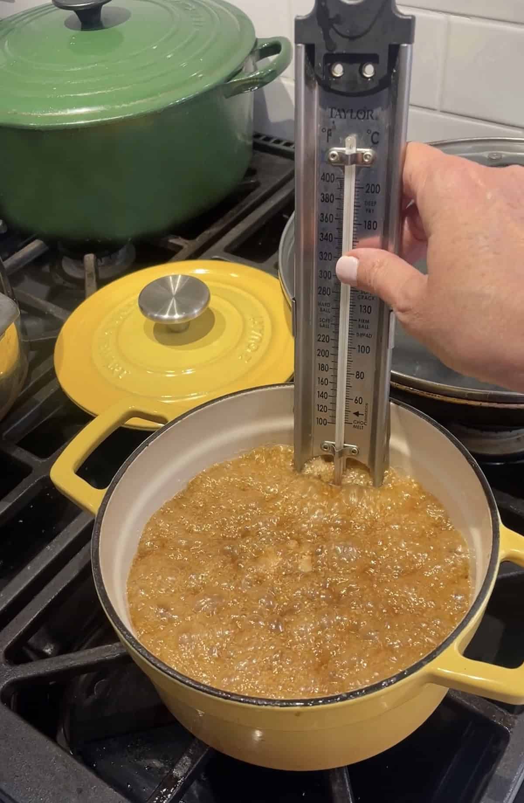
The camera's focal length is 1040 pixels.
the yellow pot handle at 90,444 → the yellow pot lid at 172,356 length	6.8 inches
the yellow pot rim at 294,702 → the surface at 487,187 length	12.2 inches
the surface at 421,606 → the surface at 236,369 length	10.4 inches
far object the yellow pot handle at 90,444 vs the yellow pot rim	The yellow pot handle
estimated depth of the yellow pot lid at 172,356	32.2 inches
